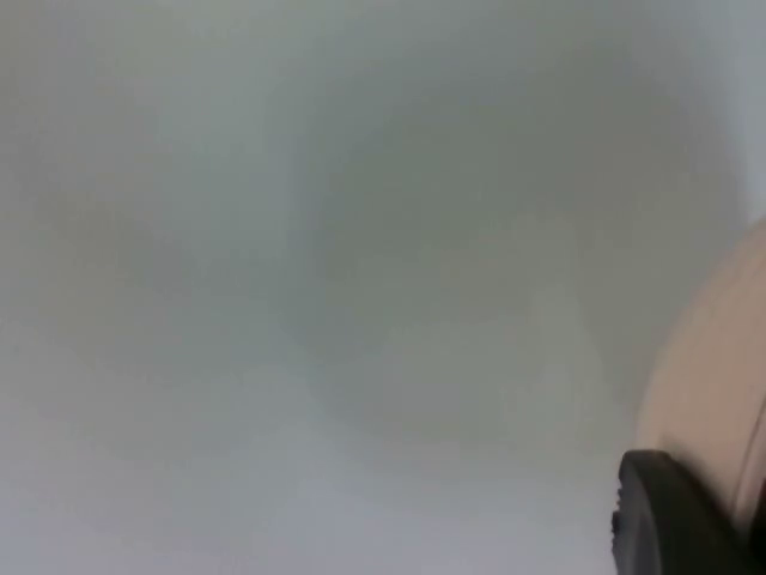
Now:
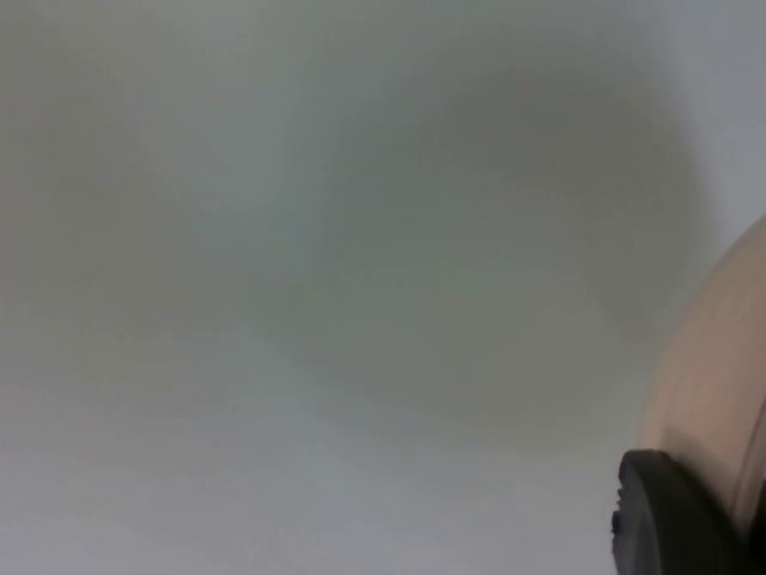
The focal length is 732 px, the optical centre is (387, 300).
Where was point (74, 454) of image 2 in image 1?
[260, 439]
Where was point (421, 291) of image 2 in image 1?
[617, 328]
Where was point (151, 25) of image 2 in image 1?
[421, 18]
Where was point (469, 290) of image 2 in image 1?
[660, 335]
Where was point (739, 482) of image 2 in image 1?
on the gripper
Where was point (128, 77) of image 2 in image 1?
[389, 64]
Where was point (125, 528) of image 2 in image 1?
[293, 526]
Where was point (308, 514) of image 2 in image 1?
[469, 539]
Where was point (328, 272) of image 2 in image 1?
[537, 293]
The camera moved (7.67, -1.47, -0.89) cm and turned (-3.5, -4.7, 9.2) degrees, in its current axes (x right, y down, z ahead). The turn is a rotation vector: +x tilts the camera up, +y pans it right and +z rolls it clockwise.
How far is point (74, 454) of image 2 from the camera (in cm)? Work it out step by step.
Match in image 1: (260, 439)
Lens distortion: small
Without the rotation = (260, 439) rotated by (3.5, 4.7, -9.2) degrees = (342, 406)
Shift in x = 342 - 74 = 268 px
Pixels from centre = 342 - 387 = -45 px
Depth = (focal length * move right - pixels from centre * move ahead) / shift = (732 * 7.67 - (-45) * (-0.89)) / 268 = (5614.44 - 40.05) / 268 = 5574.39 / 268 = 20.8 cm
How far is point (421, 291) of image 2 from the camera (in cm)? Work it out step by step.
Match in image 1: (617, 328)
Lens distortion: small
Without the rotation = (617, 328) rotated by (3.5, 4.7, -9.2) degrees = (683, 240)
Shift in x = 683 - 421 = 262 px
Pixels from centre = 683 - 387 = 296 px
Depth = (focal length * move right - pixels from centre * move ahead) / shift = (732 * 7.67 - 296 * (-0.89)) / 262 = (5614.44 - (-263.44)) / 262 = 5877.88 / 262 = 22.4 cm
